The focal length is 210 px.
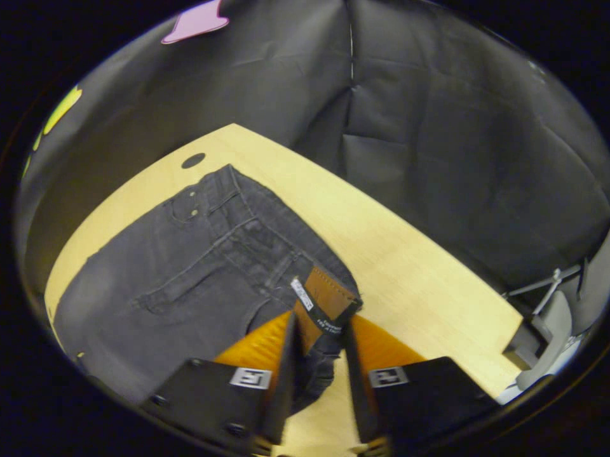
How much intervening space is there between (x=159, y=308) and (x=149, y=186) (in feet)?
0.973

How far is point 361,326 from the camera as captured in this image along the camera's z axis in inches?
4.33

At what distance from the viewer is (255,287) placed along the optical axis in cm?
15.3

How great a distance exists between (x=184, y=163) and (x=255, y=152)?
156 mm

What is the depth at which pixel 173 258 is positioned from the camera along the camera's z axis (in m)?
0.182

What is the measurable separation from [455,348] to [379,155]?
77.3cm

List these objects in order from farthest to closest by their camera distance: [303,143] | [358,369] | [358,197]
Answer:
[303,143] → [358,197] → [358,369]

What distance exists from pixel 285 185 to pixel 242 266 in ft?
0.453

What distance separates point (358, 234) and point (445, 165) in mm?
668

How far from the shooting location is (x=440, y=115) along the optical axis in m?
0.466

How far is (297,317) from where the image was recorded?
0.128 metres

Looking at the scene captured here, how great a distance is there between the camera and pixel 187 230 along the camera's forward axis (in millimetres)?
206

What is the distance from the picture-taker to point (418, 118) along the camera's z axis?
52.3 centimetres

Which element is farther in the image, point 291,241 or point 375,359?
point 291,241

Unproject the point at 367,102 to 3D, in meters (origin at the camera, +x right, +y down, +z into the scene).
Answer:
(0.208, -0.502, 0.568)

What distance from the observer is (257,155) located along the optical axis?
12.66 inches

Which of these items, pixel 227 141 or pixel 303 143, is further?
pixel 303 143

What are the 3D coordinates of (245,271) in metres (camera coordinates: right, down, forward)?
(-0.049, 0.040, 0.162)

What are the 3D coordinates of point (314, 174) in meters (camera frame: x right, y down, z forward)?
(0.012, -0.083, 0.268)

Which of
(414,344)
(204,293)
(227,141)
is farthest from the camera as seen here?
(227,141)

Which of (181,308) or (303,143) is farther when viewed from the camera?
(303,143)

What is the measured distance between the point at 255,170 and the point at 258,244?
0.162 m

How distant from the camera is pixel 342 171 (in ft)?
2.790
